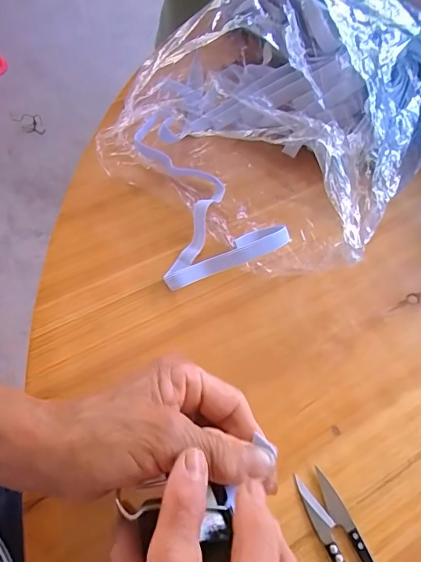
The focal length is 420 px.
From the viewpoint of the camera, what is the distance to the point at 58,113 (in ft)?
5.60

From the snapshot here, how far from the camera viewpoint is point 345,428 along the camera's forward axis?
0.31 m

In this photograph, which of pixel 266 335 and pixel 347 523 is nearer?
pixel 347 523

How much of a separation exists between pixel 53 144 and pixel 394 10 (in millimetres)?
1121

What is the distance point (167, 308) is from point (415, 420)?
0.602 ft

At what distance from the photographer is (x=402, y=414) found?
1.044 ft

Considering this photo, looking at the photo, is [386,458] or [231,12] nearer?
[386,458]

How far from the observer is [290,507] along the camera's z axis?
0.28 meters

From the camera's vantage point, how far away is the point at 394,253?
370 mm

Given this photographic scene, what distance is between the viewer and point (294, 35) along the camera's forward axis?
0.35m

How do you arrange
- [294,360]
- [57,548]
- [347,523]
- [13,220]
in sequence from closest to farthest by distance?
1. [57,548]
2. [347,523]
3. [294,360]
4. [13,220]

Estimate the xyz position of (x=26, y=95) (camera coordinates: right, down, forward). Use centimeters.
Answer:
(-77.2, -77.6, 162.3)

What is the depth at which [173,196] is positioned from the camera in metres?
0.35

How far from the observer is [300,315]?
0.34 metres

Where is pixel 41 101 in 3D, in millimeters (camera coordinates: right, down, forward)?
(-722, -765, 1664)

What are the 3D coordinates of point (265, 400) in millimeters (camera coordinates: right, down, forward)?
(35, 79, 305)

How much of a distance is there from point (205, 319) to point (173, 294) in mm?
30

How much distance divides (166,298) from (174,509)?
0.17 metres

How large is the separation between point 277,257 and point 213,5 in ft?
0.73

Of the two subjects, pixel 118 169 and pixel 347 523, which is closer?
pixel 347 523

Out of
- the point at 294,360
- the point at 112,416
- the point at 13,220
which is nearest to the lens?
the point at 112,416

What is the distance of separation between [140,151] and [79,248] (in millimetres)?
106

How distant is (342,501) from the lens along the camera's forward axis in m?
0.29
